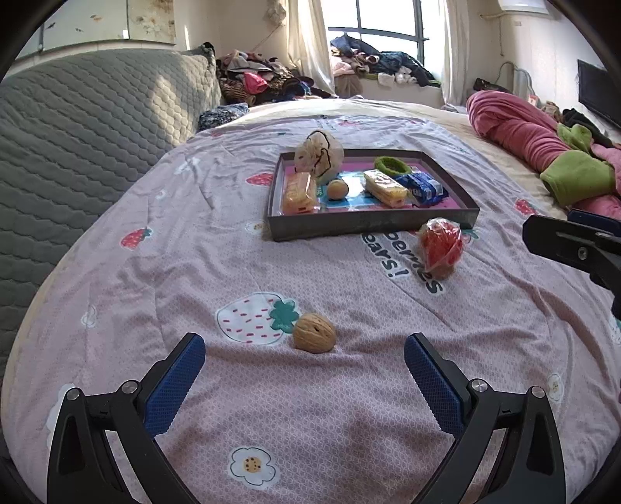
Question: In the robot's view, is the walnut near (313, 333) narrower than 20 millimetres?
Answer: no

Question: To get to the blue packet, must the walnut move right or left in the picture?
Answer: right

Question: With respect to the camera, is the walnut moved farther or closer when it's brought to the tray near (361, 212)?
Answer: farther

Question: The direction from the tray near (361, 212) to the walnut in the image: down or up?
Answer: down

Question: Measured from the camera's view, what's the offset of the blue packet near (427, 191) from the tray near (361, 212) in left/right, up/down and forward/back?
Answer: right 117 millimetres, up 48 millimetres and forward 37 millimetres

